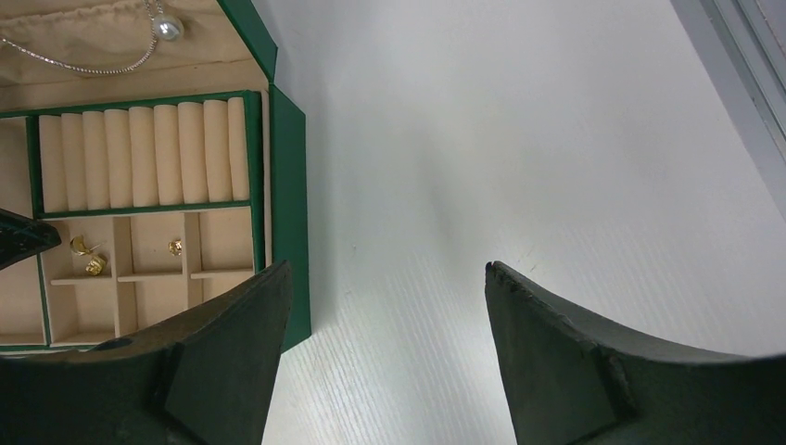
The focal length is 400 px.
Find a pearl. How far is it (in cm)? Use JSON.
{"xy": [168, 25], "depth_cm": 22.2}
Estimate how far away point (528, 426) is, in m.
0.103
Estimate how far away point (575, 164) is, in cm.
28.1
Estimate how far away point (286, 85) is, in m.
0.317
